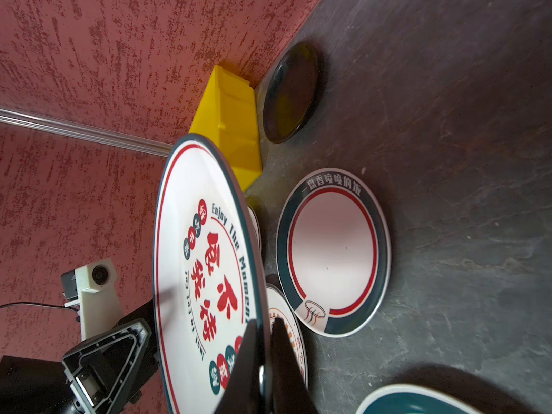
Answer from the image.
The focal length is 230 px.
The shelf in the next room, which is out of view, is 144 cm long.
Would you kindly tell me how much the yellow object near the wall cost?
I'm sorry, but I can't tell its price from the photo.
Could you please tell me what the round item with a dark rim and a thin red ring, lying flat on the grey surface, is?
It is a plate with a white centre.
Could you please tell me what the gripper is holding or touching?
A white plate with red Chinese characters
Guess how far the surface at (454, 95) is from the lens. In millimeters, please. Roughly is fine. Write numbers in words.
two hundred millimetres
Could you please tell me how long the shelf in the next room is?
144 cm
